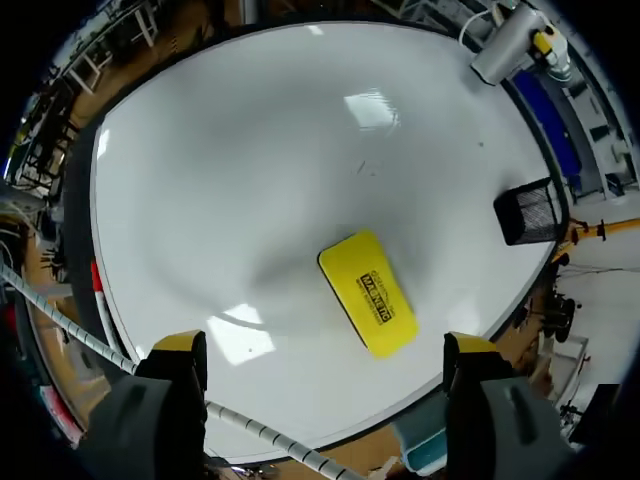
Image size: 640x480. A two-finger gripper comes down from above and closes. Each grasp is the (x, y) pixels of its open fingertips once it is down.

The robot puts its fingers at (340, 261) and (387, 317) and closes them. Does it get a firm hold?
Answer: No

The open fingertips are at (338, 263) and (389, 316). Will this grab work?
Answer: No

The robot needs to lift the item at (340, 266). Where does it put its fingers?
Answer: [[332, 315], [398, 276]]

